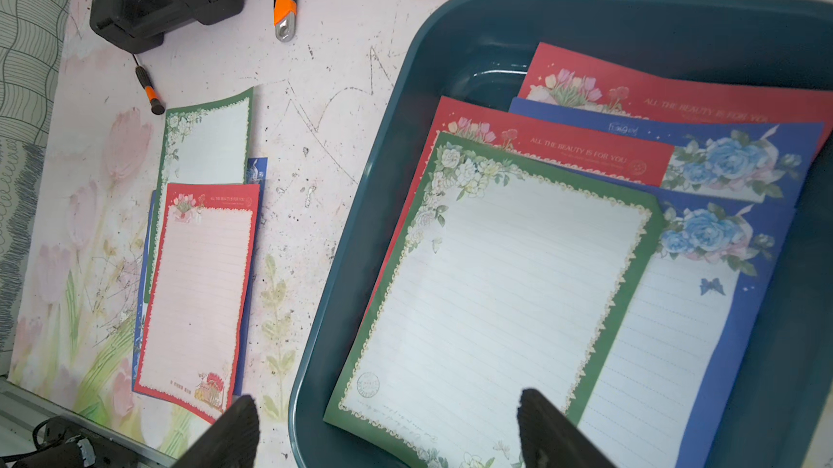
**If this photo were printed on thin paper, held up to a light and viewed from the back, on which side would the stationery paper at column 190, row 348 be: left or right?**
right

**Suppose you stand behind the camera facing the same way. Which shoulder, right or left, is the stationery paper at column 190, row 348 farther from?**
right

